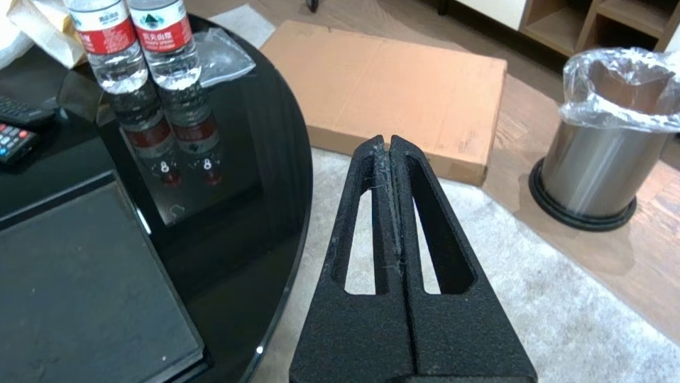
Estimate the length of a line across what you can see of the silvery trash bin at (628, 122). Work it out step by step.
True size: about 37.4 cm
Endpoints: (594, 230), (651, 52)
Size in pixels = sqrt((651 - 594)^2 + (230 - 52)^2) = 187 px
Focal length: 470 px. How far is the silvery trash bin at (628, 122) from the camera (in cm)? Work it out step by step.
Depth = focal length * true size / size in pixels = 470 * 37.4 / 187 = 94.0 cm
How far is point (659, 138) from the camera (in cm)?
83.6
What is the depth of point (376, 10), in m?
1.80
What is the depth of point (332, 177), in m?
1.12
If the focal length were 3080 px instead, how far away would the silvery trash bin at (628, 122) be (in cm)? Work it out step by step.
Depth = focal length * true size / size in pixels = 3080 * 37.4 / 187 = 616.0 cm
